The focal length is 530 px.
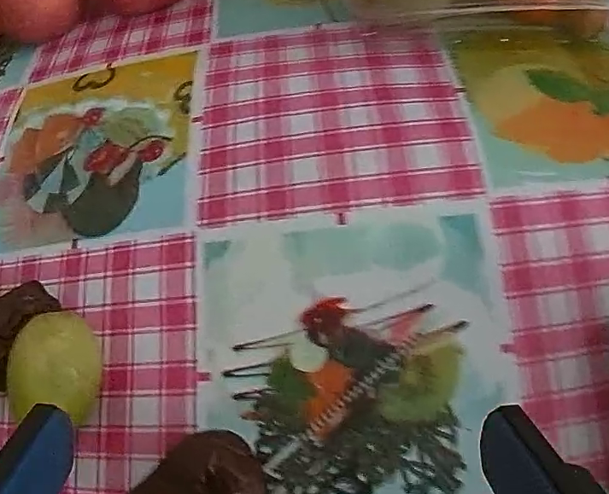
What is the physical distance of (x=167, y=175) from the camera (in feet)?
0.782

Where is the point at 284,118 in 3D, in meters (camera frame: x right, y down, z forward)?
(-0.009, -0.061, 0.243)

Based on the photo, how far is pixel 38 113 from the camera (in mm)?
271

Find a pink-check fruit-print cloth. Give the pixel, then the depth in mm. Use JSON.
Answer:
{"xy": [345, 123], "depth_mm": 237}

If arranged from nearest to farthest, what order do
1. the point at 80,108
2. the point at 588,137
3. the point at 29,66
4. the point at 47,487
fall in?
1. the point at 47,487
2. the point at 588,137
3. the point at 80,108
4. the point at 29,66

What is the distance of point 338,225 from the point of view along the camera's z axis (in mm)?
216

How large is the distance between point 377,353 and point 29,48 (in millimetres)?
309

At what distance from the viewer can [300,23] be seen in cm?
27.9

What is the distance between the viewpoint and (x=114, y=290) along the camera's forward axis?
21.8 cm

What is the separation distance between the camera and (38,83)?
288mm

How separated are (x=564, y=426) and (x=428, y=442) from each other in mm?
54

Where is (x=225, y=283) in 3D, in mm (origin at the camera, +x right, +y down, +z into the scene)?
(-32, 15, 213)

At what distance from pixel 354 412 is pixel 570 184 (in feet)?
0.437

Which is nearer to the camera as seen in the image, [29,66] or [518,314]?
[518,314]

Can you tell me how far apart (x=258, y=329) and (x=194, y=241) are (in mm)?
49

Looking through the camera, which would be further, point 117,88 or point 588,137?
point 117,88

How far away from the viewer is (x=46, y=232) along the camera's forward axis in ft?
0.770

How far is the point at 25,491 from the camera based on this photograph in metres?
0.080
